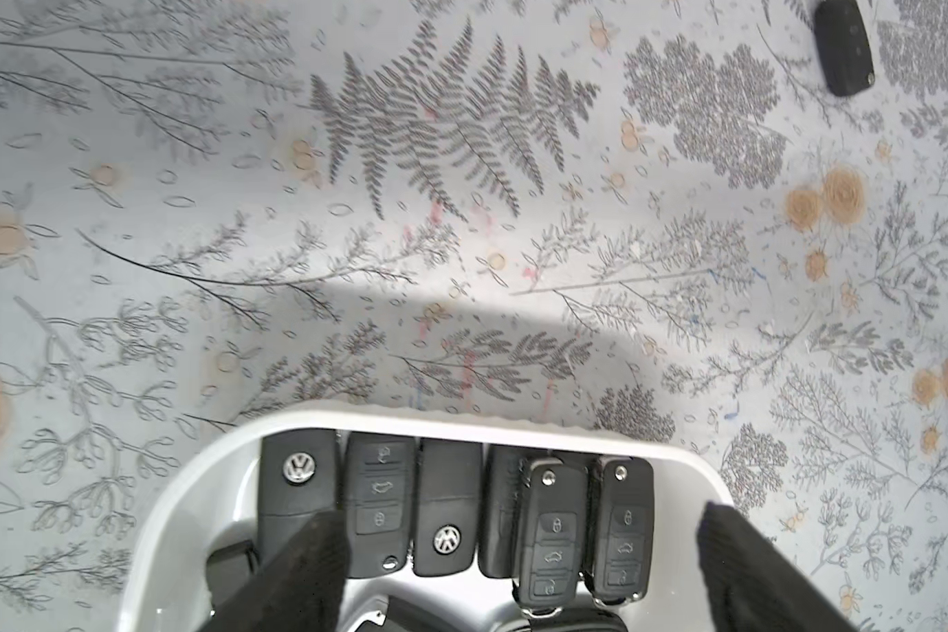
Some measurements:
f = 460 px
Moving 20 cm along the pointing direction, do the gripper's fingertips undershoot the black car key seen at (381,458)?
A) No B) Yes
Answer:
A
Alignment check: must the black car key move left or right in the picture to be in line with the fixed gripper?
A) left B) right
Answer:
B
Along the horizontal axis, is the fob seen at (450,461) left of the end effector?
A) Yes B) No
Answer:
A
